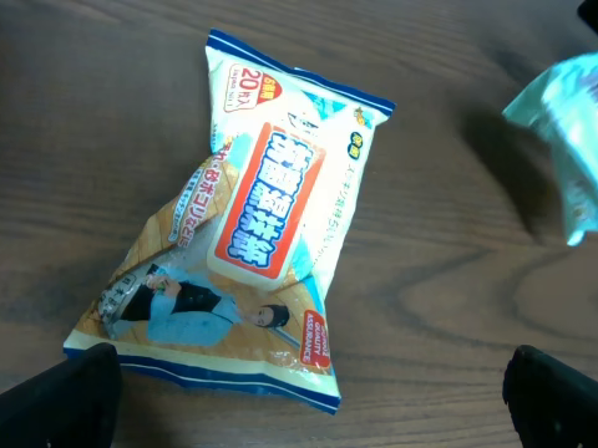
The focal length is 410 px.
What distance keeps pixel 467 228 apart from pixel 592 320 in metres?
0.121

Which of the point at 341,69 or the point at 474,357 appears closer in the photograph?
the point at 474,357

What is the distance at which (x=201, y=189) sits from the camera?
0.706 feet

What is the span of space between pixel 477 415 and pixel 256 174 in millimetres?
204

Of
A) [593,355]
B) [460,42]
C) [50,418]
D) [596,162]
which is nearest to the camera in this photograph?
[50,418]

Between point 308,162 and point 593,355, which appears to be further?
point 593,355

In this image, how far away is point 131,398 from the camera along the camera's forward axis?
208 mm

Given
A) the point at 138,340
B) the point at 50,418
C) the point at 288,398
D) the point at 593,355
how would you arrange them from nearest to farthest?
the point at 50,418 < the point at 138,340 < the point at 288,398 < the point at 593,355

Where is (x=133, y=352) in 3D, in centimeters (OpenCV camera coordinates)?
(-7.8, 6.1, 19.4)

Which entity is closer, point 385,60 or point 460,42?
point 385,60

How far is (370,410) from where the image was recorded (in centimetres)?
23.6

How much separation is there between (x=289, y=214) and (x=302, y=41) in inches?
7.79

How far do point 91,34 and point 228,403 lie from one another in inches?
10.85

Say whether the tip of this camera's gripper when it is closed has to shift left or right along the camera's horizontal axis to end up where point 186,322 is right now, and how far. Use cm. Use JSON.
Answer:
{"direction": "left", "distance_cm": 5.7}

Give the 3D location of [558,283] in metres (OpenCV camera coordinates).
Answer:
(0.207, 0.047, 0.314)

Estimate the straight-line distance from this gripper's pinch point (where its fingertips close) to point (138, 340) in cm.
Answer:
12.9

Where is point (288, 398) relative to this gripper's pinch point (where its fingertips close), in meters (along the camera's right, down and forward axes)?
(-0.008, 0.065, 0.132)

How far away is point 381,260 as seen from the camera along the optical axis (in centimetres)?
28.2

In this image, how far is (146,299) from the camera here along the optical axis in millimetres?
201

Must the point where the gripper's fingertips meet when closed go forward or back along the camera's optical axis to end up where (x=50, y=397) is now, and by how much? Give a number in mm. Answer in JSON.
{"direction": "back", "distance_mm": 22}

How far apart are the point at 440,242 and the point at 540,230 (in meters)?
0.102

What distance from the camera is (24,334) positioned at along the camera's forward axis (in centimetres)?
20.9

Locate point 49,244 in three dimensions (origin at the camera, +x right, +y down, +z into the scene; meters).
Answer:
(-0.140, 0.012, 0.230)

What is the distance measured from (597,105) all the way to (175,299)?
275 millimetres

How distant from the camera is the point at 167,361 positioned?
195mm

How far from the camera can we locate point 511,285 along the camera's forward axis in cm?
30.2

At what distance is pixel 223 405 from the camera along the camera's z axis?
0.218m
